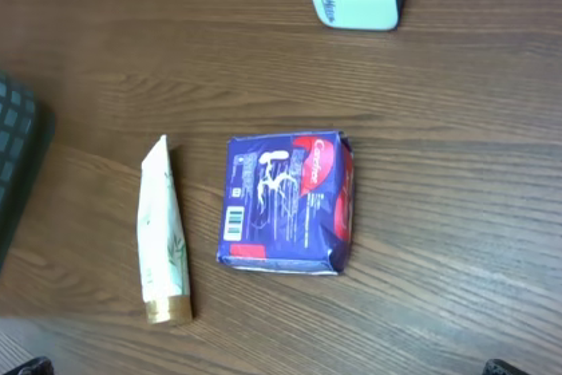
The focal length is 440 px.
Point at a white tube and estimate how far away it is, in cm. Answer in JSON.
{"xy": [163, 260], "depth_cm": 46.2}
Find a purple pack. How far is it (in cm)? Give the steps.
Position in the image: (285, 232)
Endpoints: (282, 270), (290, 133)
Apparent span = √((290 - 282)² + (270 - 133)²) = 137 px
Physical span ≈ 13.0 cm
Distance from the camera = focal length · physical span / apparent span = 440 · 13.0 / 137 = 41.8 cm
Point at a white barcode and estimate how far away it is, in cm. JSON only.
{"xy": [234, 216], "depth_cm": 42.2}
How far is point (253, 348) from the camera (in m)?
0.445
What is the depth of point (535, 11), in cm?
39.5
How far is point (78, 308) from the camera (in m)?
0.562
